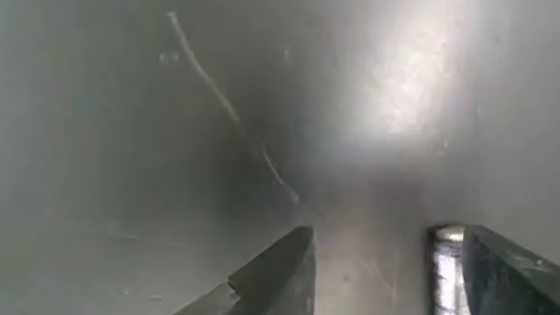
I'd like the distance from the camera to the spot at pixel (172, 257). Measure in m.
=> 0.131 meters
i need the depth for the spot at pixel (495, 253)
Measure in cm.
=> 8.1 centimeters
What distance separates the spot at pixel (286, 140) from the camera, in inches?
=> 5.0 inches
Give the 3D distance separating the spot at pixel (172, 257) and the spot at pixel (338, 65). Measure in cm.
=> 7.1 centimeters
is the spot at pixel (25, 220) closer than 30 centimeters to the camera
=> yes
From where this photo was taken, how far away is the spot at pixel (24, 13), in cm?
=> 12.2 centimeters
